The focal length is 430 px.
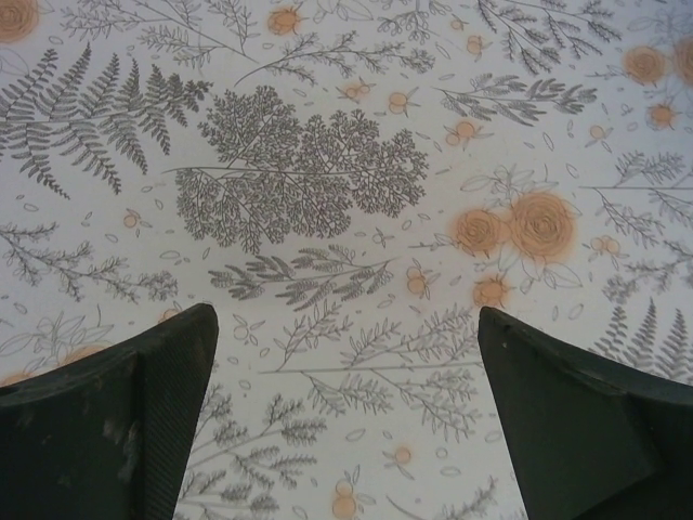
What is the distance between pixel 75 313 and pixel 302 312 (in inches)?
5.18

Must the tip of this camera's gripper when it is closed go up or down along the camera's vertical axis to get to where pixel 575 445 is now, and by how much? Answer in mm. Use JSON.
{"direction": "down", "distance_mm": 21}

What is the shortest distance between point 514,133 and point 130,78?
25.0 centimetres

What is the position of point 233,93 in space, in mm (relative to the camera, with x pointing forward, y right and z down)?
(270, -69, -107)

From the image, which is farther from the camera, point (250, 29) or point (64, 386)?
point (250, 29)

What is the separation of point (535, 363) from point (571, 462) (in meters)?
0.02

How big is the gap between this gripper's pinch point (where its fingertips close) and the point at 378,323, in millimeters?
107

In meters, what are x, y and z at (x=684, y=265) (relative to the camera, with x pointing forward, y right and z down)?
(0.269, 0.220, 0.003)

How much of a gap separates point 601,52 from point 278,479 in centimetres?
34.6

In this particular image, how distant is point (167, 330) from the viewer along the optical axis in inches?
4.40

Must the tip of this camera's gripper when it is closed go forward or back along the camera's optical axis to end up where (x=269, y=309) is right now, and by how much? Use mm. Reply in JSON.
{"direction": "forward", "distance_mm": 101}

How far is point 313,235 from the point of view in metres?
0.26

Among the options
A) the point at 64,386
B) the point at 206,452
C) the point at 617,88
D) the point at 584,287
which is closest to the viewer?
the point at 64,386

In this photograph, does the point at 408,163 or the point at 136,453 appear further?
the point at 408,163

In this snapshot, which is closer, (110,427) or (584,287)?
(110,427)

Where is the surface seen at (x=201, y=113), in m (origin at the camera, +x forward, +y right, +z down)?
(0.266, -0.088, -0.093)

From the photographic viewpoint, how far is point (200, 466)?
23.5cm

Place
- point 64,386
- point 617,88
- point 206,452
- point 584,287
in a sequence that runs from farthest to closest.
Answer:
point 617,88 > point 584,287 > point 206,452 > point 64,386

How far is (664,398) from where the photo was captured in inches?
2.86

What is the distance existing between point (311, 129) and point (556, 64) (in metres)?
0.17

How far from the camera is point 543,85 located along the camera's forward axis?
0.28m

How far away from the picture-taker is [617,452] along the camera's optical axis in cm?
7.7

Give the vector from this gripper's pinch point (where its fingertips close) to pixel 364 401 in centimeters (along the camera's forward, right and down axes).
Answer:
(9.6, 1.2, 6.3)

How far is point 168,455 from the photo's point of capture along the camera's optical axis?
0.11 metres

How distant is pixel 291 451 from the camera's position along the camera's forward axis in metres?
0.24

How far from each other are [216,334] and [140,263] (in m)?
0.13

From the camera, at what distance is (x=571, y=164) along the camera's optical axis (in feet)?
0.90
